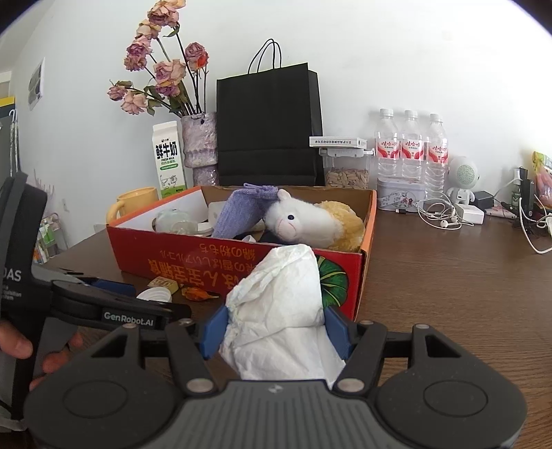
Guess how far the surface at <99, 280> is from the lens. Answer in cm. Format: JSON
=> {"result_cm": 22.1}
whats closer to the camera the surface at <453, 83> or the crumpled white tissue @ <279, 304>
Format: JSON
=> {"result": "crumpled white tissue @ <279, 304>"}
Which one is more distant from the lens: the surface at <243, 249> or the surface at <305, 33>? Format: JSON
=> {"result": "surface at <305, 33>"}
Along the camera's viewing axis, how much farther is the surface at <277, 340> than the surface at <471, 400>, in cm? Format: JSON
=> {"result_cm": 8.1}
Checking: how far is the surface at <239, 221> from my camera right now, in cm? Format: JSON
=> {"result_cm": 30.7}
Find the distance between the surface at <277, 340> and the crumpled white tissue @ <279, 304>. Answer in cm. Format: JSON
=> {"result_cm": 2.0}
